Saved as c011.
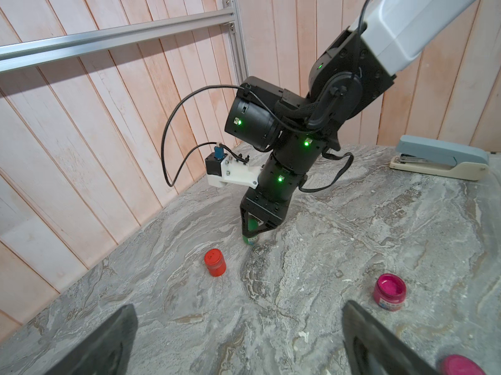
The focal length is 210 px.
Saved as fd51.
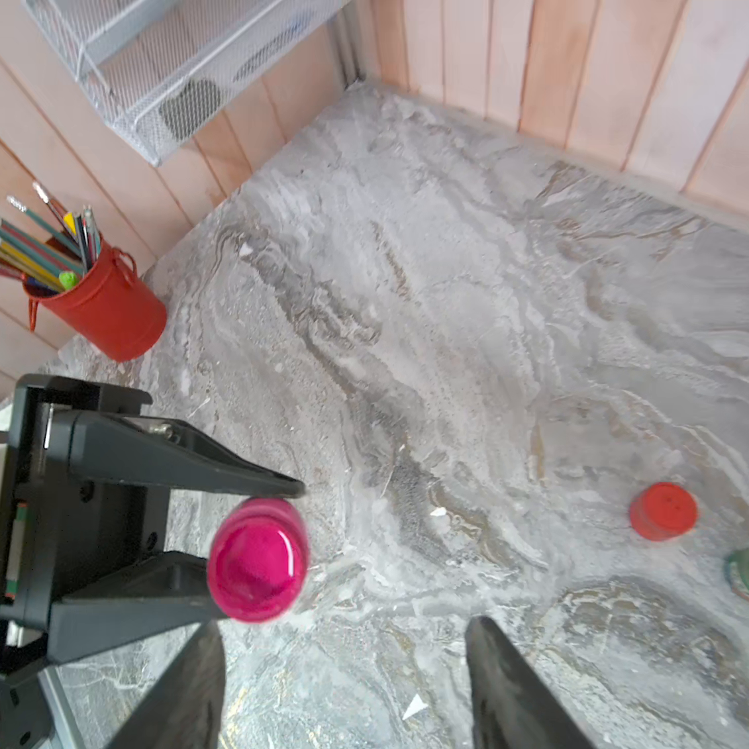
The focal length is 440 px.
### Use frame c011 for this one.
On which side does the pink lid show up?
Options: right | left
right

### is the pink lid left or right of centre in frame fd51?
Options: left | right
left

